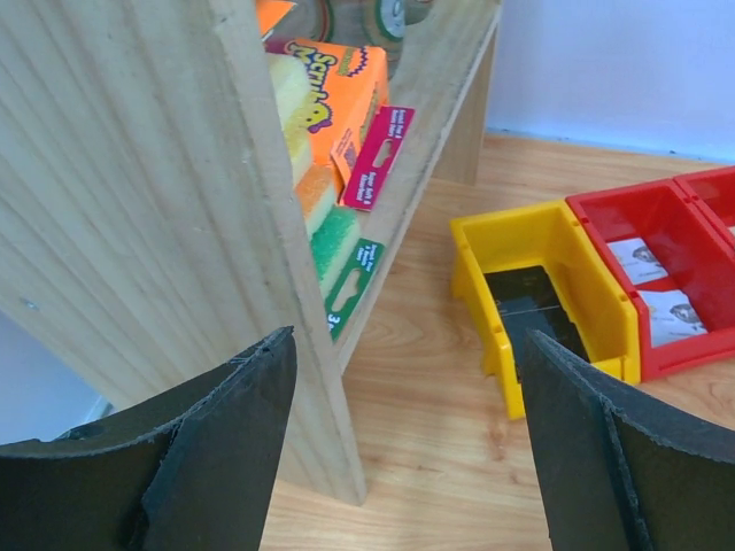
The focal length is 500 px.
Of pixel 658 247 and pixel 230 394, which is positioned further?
pixel 658 247

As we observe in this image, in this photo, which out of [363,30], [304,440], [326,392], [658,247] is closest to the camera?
[326,392]

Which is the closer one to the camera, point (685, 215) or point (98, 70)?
point (98, 70)

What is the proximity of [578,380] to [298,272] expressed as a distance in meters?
0.09

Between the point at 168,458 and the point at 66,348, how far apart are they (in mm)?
277

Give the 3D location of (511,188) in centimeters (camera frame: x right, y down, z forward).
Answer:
(17.6, -10.6, 59.2)

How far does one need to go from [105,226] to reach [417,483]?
0.31m

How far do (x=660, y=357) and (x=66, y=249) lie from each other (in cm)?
42.2

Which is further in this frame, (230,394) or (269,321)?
(269,321)

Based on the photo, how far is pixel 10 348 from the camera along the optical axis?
0.40m

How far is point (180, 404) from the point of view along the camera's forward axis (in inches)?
3.55

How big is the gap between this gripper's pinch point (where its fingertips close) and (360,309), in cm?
9.7

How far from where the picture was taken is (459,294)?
49.5 cm

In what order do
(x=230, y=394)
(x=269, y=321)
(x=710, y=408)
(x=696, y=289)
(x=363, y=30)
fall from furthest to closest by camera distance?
(x=696, y=289)
(x=710, y=408)
(x=363, y=30)
(x=269, y=321)
(x=230, y=394)

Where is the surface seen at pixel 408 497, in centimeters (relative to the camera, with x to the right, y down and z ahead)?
(3.3, 17.5, 38.7)

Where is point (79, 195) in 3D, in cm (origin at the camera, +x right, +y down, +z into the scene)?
(-8.9, -2.5, 16.1)

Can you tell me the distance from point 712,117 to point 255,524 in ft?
2.31

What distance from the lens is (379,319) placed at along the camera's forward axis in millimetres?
490

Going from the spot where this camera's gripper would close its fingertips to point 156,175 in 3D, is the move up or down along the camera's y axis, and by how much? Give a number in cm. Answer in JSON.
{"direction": "up", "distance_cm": 4.6}

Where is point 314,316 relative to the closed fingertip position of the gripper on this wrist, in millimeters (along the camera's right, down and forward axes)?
(-31, -4, 32)

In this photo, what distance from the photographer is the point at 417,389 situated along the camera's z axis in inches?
17.37

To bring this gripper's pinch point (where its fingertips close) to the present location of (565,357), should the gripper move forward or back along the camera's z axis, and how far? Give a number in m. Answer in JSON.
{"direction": "back", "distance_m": 0.037}

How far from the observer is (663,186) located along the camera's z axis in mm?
468

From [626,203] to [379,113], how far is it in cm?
29.3

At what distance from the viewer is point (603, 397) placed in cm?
8.8

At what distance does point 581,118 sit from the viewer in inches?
25.08

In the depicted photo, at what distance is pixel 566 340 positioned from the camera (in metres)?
0.45
